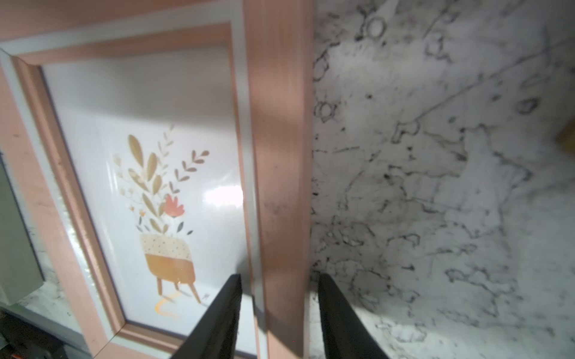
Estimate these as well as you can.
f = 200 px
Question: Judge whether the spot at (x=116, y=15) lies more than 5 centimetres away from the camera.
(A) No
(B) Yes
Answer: B

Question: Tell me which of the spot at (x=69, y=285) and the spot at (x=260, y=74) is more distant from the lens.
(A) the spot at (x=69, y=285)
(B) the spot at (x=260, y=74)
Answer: A

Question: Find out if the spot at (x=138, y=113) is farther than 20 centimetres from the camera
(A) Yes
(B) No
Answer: B

